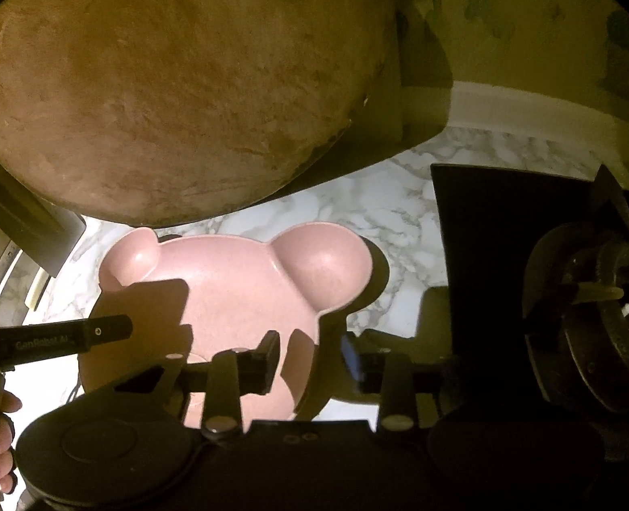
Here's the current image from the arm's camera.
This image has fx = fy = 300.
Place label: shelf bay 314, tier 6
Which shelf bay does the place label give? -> Bay 314
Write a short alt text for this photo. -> A black gripper hovers over a kitchen worktop with a pink bear-shaped plate, a round brown board and a black hob.
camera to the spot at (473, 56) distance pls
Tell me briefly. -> Its depth is about 0.240 meters.
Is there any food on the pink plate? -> No, the part of the plate that can be seen is empty.
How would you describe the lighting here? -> Uneven, with strong dark shadows
